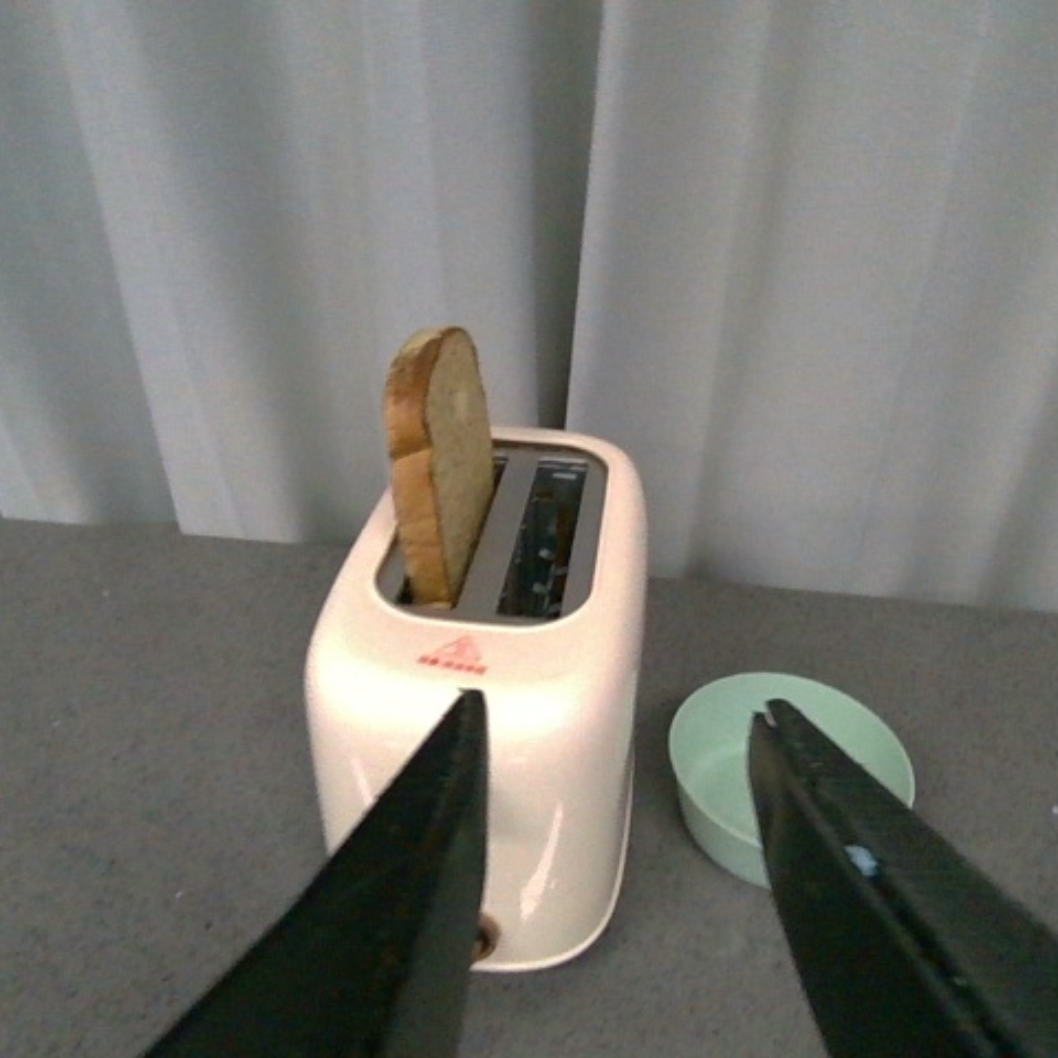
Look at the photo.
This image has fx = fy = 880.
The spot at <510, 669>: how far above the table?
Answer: around 16.2 cm
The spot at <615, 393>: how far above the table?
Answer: around 15.1 cm
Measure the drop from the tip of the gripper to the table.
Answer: around 29.1 cm
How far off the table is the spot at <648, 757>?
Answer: around 0.0 cm
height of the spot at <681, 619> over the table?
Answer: around 0.0 cm
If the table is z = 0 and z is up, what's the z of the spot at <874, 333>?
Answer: around 20.1 cm
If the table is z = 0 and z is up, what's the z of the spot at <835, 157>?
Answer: around 29.8 cm
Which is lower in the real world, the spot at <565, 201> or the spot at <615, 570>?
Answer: the spot at <615, 570>
